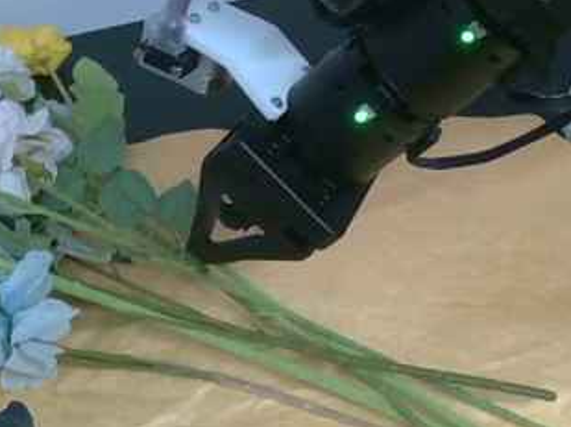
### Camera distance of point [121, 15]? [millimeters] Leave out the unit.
705

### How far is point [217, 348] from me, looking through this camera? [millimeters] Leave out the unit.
435

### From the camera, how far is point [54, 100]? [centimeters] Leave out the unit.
55.9

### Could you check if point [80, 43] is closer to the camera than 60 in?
Yes

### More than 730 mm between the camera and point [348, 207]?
No

